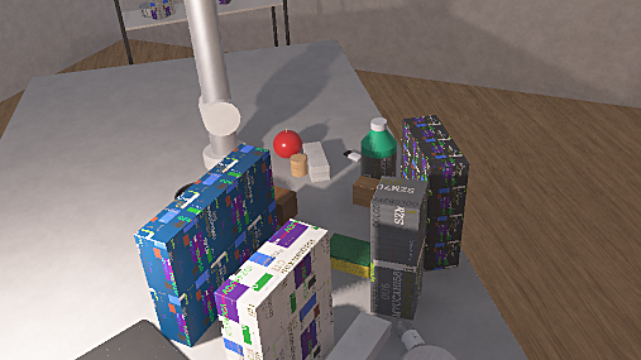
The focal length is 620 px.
(1) Depth check: which is nearer the camera, point x=134, y=68 or the block located at x=357, y=349?
Options: point x=134, y=68 | the block located at x=357, y=349
Solution: the block located at x=357, y=349
(2) Give the 3D distance separating the box located at x=397, y=245 and point x=409, y=169.
Options: 15 cm | 22 cm | 45 cm | 31 cm
Solution: 22 cm
(3) Find out if the box located at x=397, y=245 is farther than 200 cm from the camera
Options: No | Yes
Solution: No
(4) i need the depth for point x=292, y=54
Options: 188 cm | 97 cm
Solution: 188 cm
(5) How far away does point x=187, y=65 sit from the point where this was shot?
Options: 186 cm | 357 cm
Solution: 186 cm
(6) depth from camera for point x=269, y=118
Options: 153 cm | 42 cm | 295 cm | 80 cm
Solution: 153 cm
